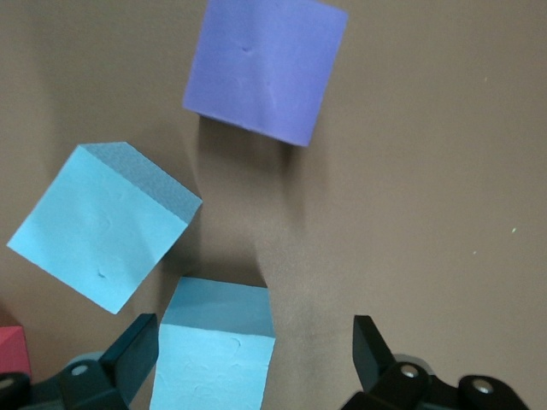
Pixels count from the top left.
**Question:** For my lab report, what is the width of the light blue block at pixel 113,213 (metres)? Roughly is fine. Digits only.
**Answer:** 0.06

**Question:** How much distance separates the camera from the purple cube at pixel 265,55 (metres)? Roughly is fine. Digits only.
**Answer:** 0.14

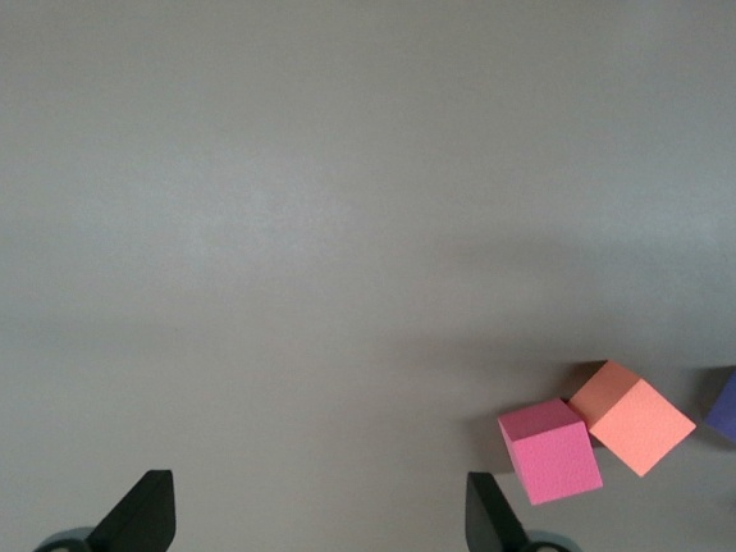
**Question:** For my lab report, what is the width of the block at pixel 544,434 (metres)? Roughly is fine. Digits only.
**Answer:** 0.06

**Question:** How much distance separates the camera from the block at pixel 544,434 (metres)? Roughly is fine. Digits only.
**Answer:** 0.41

